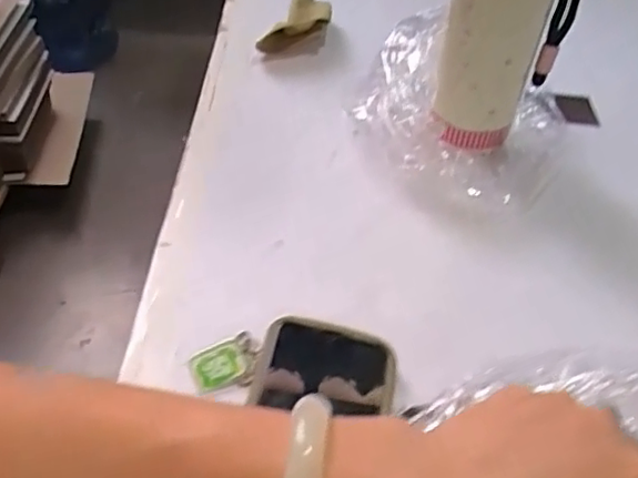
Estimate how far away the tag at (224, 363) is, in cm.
42.8
